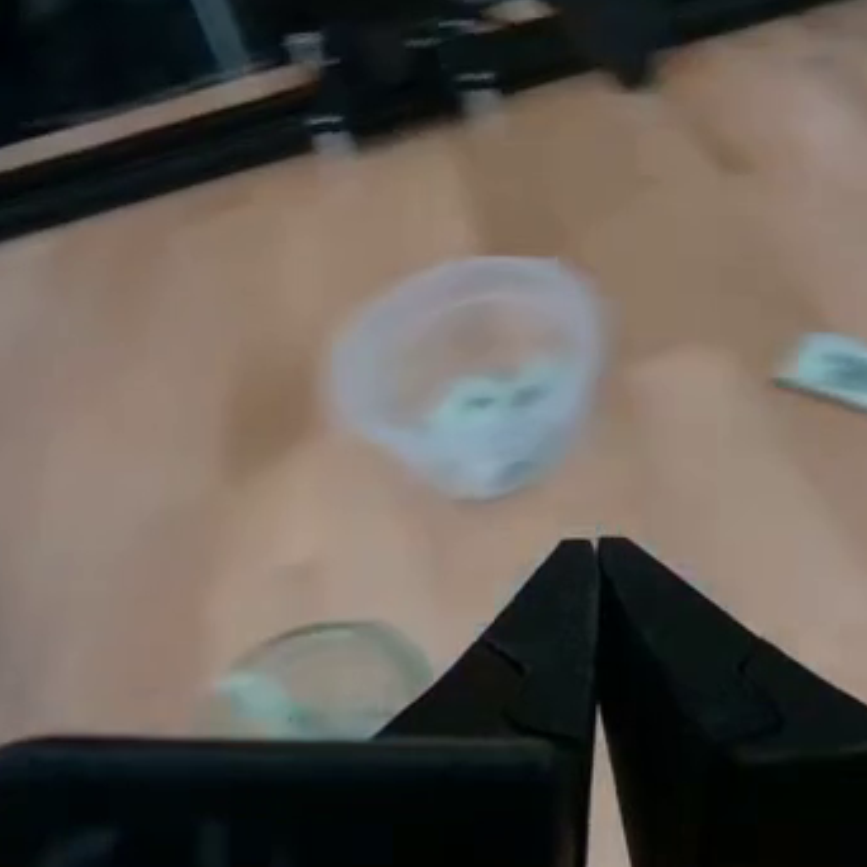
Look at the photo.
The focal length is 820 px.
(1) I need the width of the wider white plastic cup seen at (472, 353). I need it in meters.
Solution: about 0.10 meters
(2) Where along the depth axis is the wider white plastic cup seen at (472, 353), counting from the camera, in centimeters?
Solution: about 37 centimeters
